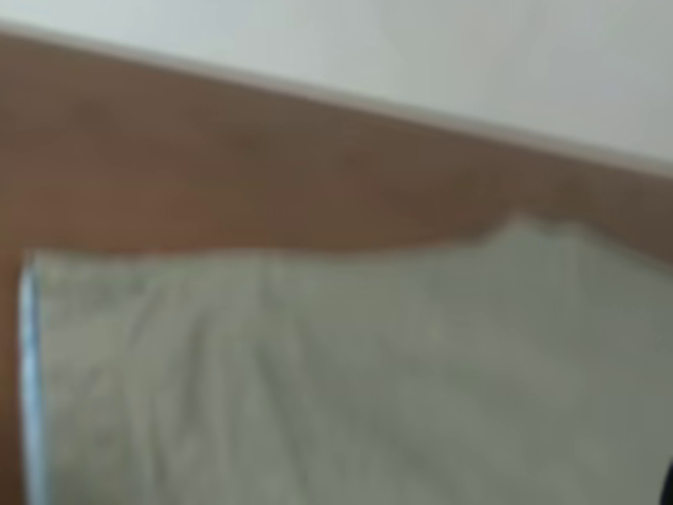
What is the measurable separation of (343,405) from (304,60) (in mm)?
337

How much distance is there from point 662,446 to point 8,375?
1.248ft

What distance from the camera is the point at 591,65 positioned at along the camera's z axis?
70.5cm

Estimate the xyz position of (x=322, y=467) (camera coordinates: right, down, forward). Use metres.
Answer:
(-0.007, 0.103, 0.363)

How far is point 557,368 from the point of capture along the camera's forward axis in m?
0.489

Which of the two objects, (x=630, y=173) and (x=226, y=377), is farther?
(x=630, y=173)

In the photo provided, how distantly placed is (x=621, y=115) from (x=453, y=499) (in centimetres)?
51.8

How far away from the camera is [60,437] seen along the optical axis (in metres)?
0.321

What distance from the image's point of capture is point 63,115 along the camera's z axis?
0.491 meters

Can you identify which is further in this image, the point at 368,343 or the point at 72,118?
the point at 72,118

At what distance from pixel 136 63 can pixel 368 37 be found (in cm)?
19.4

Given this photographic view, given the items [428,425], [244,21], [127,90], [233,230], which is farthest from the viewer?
[244,21]

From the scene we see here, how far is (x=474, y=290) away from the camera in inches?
20.45

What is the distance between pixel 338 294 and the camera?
460 millimetres

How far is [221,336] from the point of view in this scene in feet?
1.309

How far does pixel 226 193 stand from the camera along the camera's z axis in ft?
1.621

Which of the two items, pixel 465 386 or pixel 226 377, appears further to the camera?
pixel 465 386

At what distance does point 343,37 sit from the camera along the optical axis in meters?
0.620

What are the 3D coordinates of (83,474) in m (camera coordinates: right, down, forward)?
(-0.106, 0.093, 0.313)

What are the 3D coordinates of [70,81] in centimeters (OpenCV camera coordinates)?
(-19.2, -12.3, 52.5)

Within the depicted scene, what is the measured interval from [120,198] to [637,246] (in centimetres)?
44.7

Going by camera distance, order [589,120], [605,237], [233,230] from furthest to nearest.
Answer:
[589,120]
[605,237]
[233,230]

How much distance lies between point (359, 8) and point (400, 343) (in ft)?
0.980
